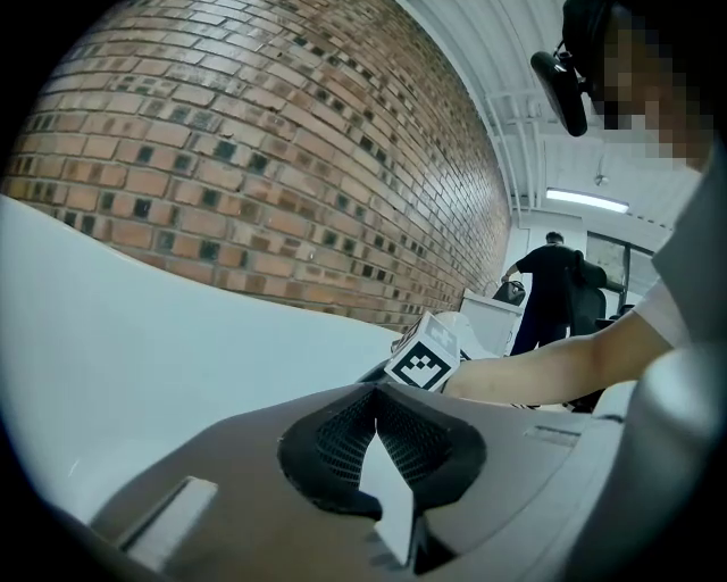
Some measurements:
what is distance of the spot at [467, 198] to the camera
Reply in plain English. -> The depth of the spot at [467, 198] is 1021 millimetres.
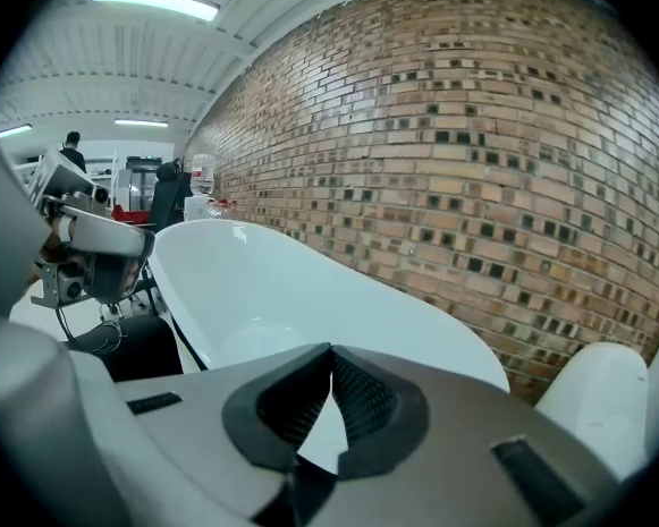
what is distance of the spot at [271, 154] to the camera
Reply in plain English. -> The depth of the spot at [271, 154] is 997 millimetres.
